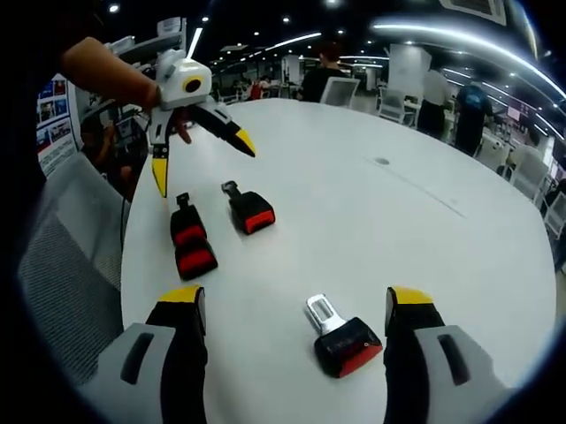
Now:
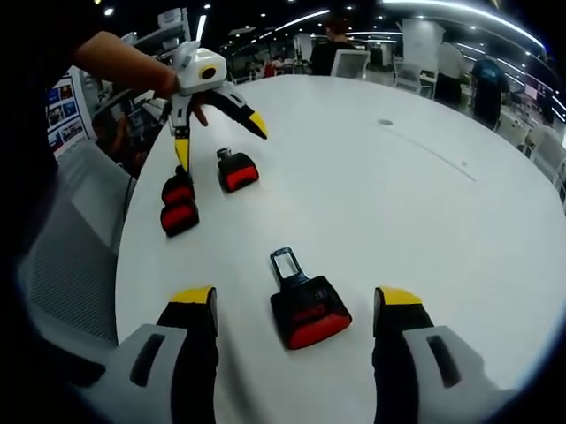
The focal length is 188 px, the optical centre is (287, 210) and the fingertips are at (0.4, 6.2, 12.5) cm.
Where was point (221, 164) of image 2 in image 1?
[233, 204]
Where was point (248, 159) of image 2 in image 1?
[262, 200]
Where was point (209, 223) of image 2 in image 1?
[230, 267]
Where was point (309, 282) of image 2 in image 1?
[347, 323]
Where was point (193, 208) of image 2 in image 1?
[209, 250]
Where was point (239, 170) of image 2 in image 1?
[257, 213]
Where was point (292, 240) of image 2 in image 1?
[319, 285]
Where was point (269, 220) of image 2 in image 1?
[294, 267]
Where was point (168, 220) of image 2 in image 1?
[185, 264]
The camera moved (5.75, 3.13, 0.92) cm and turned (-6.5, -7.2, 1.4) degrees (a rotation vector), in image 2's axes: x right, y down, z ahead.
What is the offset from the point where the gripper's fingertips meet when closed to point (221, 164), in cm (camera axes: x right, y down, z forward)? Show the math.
In image 1: (233, 204)
Lens distortion: too large to triangulate
Depth: about 26.6 cm
Right of the camera: about -10.1 cm
Down from the camera: about -7.0 cm
From the fingertips = (right, down, depth) - fingertips = (-10.1, -7.0, 26.6) - (0.4, 6.2, 12.5) = (-10.5, -13.2, 14.1) cm
Would closing now pinch that exact spot? no
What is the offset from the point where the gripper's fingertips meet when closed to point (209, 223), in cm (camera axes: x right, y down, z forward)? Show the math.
In image 1: (230, 267)
Lens distortion: small
With the camera's turn undone = (230, 267) rotated by (6.5, 7.2, -1.4) degrees = (257, 244)
Shift in x = 257 - 209 = 48 px
Pixels from centre = 257 - 287 = -30 px
Depth = (focal length * move right - pixels from centre * move ahead) / shift = (188 * 5.75 - (-30) * 0.92) / 48 = (1081 - (-27.6)) / 48 = 1108.6 / 48 = 23.1 cm
Right of the camera: about -10.3 cm
Down from the camera: about 1.6 cm
From the fingertips = (right, down, depth) - fingertips = (-10.3, 1.6, 23.1) - (0.4, 6.2, 12.5) = (-10.7, -4.6, 10.6) cm
Would closing now pinch that exact spot? no
